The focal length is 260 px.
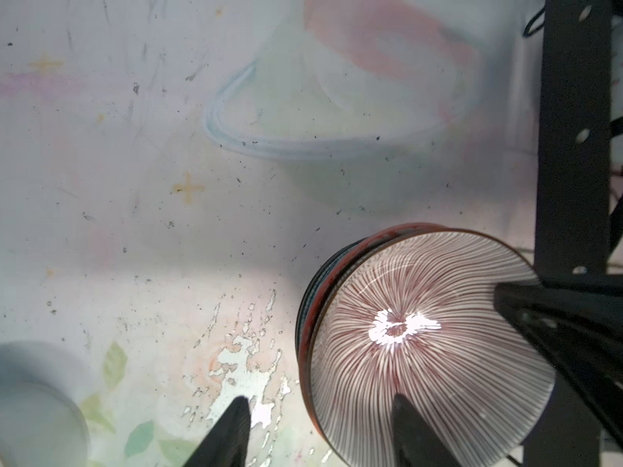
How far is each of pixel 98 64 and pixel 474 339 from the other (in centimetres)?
32.7

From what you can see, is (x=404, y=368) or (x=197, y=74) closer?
(x=404, y=368)

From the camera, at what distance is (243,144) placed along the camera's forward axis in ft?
0.747

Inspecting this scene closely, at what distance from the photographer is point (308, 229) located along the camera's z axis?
223 mm

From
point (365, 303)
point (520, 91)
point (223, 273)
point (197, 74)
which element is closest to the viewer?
point (365, 303)

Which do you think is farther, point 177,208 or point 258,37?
point 258,37

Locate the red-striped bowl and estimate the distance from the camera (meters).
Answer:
[419,343], 0.152 meters

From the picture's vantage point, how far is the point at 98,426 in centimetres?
18.5

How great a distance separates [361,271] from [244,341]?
0.124m

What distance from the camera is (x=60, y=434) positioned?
0.548ft

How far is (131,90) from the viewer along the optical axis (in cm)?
22.4

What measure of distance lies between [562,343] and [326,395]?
0.346 feet

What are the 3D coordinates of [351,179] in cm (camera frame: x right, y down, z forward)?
(3.6, -4.3, 23.4)

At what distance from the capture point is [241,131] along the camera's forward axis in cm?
22.9

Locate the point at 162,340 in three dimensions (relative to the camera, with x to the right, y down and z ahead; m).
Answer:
(-0.114, 0.077, 0.199)

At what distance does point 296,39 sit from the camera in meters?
0.247

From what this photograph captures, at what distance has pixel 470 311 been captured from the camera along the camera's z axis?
13.8cm

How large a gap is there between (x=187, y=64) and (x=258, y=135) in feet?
0.262
